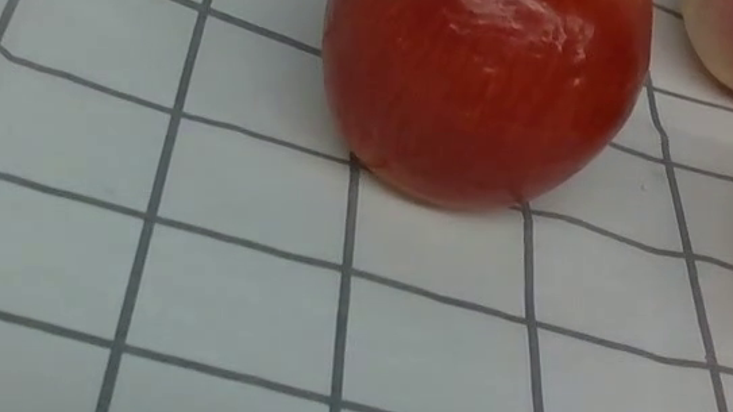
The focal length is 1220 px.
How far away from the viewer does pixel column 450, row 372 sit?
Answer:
0.283 m.
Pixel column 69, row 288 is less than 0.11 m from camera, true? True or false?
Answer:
False.
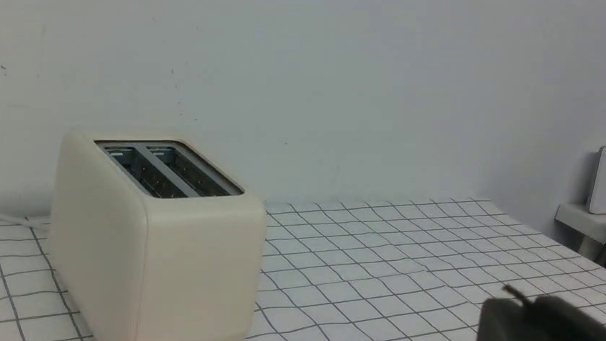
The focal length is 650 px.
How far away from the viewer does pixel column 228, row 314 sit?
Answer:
0.564 m.
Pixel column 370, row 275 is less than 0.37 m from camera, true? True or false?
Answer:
False.
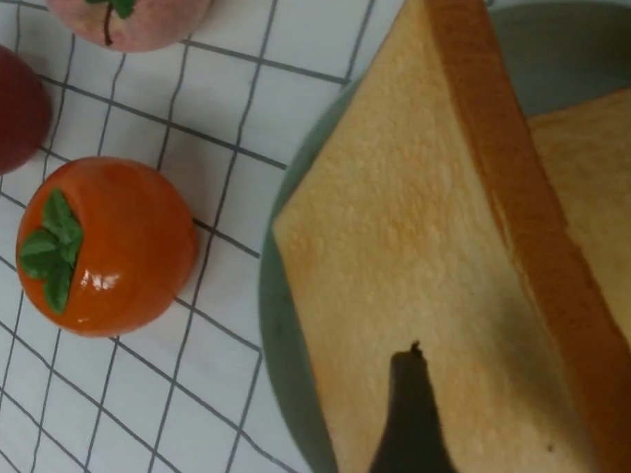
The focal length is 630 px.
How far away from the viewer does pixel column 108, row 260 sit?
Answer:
0.259 m.
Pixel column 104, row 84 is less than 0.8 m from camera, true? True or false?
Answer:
True.
